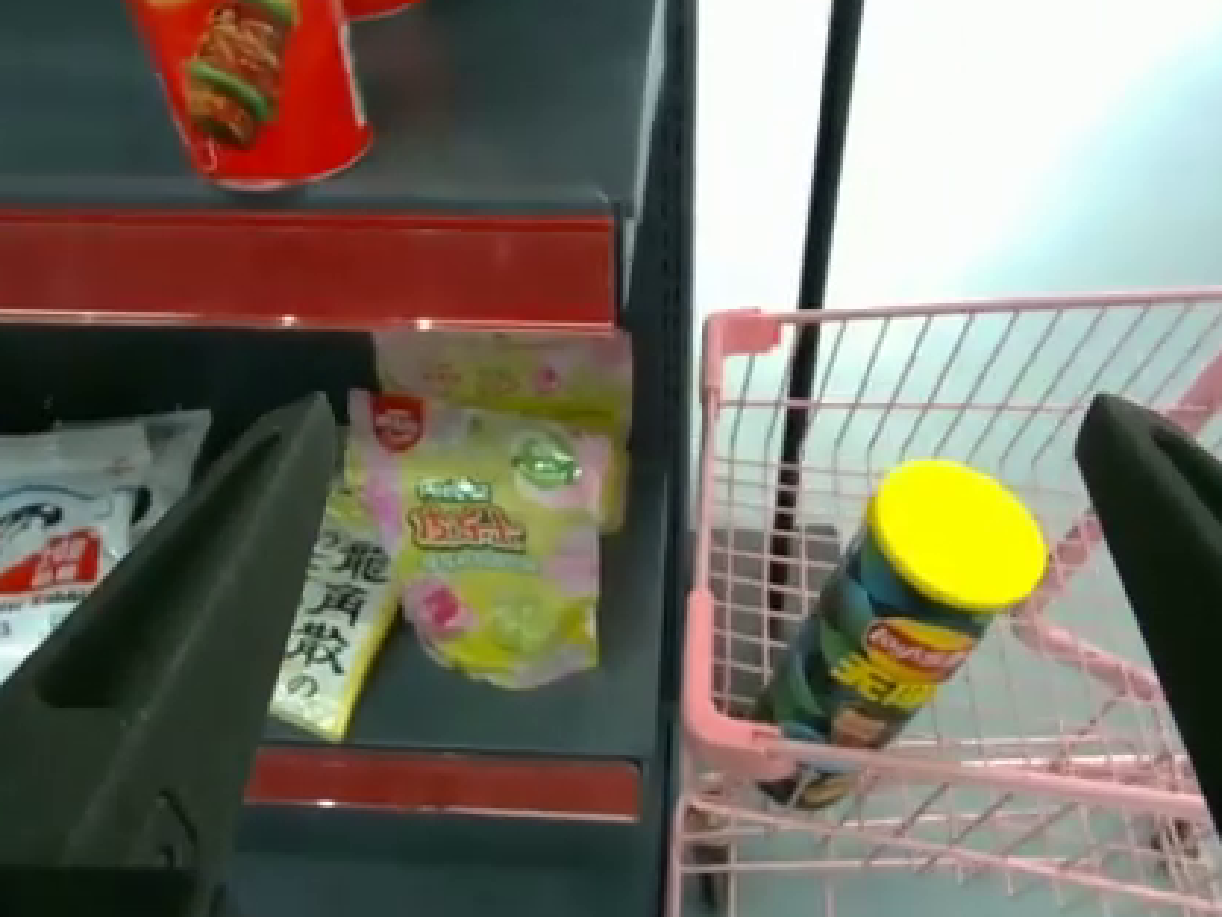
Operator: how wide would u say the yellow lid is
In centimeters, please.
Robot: 6.8 cm
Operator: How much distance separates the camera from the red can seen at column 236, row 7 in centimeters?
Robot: 29.2 cm
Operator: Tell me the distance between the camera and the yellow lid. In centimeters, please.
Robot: 37.5 cm
